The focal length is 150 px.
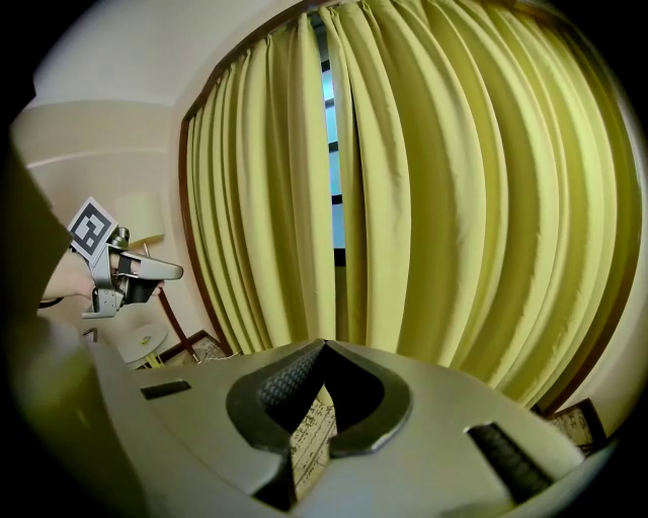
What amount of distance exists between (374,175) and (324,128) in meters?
0.231

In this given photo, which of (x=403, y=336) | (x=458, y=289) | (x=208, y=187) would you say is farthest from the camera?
(x=208, y=187)

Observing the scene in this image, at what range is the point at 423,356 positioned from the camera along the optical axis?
19.57 inches

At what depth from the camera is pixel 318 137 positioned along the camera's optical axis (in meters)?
0.408

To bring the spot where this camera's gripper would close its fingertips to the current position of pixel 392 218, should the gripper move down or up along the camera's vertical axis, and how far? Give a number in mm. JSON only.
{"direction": "up", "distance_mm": 178}

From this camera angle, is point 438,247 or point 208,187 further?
point 208,187

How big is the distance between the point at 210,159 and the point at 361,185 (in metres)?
1.037

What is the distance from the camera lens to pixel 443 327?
1.410ft

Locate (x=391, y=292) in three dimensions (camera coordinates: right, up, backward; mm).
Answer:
(226, -118, -493)

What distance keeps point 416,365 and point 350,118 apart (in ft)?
2.060

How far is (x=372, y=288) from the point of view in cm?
50.3

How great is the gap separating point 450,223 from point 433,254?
0.355 ft

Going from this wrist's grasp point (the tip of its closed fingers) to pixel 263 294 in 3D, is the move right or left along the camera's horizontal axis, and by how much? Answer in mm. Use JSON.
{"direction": "left", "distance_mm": 310}

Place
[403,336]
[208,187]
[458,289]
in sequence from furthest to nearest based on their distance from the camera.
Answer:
[208,187] → [403,336] → [458,289]

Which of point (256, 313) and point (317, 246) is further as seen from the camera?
point (256, 313)

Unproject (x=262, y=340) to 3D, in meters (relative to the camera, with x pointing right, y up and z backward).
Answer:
(-0.439, -0.574, -0.951)

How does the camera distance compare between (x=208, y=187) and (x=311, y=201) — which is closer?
(x=311, y=201)

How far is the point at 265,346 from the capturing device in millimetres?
954

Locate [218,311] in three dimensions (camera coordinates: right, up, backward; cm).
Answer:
(-84.8, -41.6, -102.8)

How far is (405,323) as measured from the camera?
0.533 m

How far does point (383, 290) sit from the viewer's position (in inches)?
19.45

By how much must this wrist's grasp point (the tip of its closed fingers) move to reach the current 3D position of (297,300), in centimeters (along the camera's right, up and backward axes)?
(-14.0, -16.7, -66.2)

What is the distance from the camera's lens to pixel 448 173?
0.328 m

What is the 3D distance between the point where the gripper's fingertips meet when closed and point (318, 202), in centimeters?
41.0

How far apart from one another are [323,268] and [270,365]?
0.434 metres

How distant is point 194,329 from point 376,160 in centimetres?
220.7

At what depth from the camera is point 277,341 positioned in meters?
0.809
